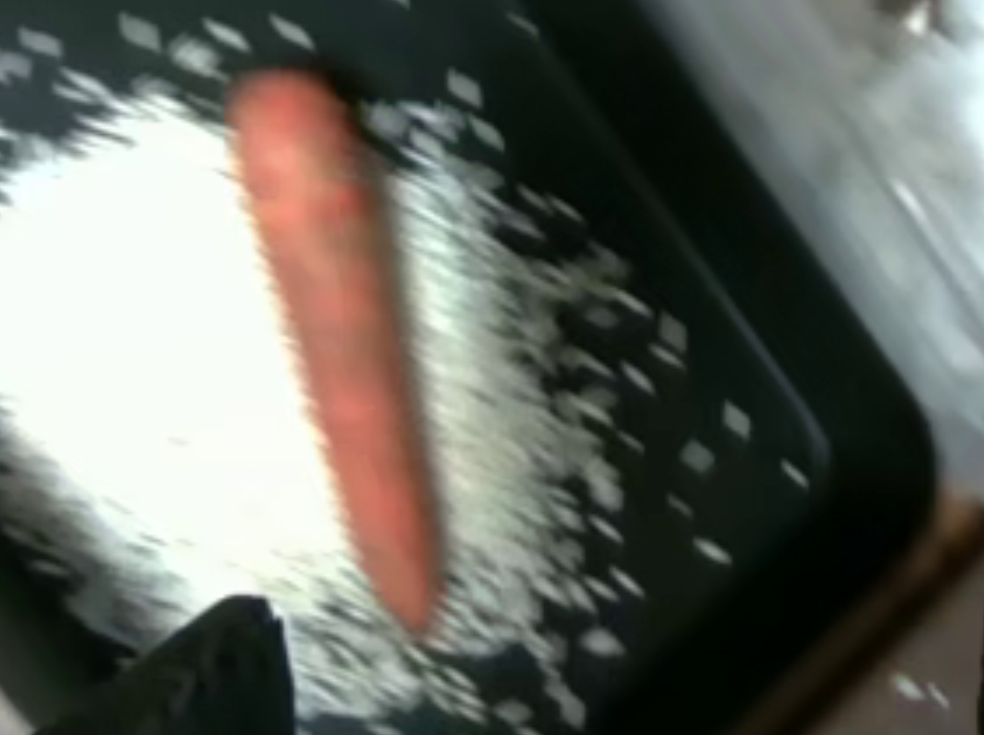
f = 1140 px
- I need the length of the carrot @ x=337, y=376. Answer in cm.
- approx. 13.0 cm
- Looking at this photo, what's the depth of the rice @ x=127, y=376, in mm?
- approx. 255 mm
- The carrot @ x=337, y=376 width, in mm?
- approx. 26 mm
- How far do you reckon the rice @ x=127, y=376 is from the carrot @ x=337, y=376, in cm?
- approx. 4.9 cm
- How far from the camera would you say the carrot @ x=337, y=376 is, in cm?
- approx. 25.1 cm
